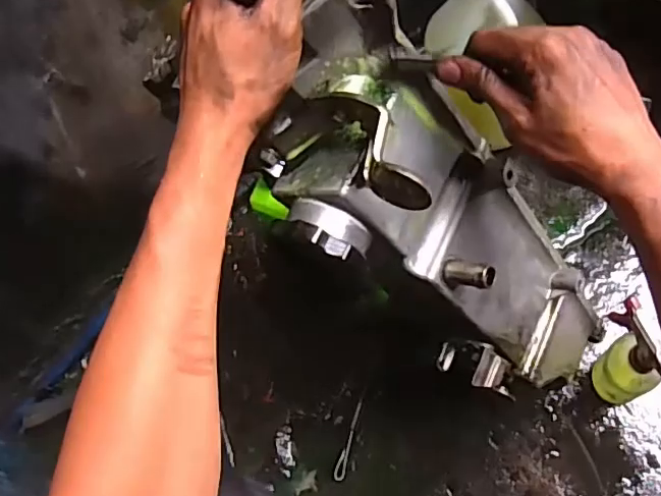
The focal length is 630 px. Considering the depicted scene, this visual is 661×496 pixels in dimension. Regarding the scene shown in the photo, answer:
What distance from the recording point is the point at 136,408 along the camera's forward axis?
0.30 meters

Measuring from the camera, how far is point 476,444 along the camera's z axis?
0.70 metres

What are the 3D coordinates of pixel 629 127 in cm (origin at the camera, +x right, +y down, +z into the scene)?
(15.5, -6.8, 30.3)

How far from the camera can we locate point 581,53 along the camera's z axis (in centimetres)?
30.8

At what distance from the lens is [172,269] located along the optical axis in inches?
12.55

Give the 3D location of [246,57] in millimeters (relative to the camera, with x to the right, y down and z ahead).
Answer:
(-45, -102, 325)

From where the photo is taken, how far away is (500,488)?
2.220ft

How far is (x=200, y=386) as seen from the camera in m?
0.32

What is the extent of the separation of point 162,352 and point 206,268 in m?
0.05

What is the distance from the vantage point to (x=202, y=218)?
329mm

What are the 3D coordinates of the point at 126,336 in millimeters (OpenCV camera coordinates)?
(-105, 43, 309)

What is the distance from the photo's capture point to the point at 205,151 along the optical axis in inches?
12.96

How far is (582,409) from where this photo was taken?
2.259ft
